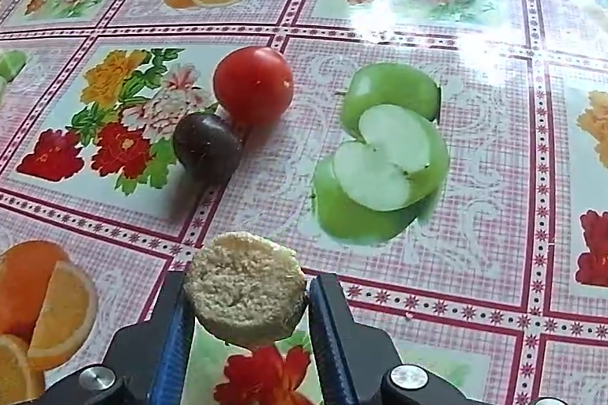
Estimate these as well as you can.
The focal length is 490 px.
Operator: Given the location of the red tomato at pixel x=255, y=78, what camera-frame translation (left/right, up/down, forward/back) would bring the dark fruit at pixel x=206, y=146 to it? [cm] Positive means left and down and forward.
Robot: [-1.8, -2.6, 0.8]
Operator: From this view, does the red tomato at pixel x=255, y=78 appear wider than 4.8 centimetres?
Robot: No
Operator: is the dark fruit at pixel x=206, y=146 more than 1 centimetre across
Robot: Yes
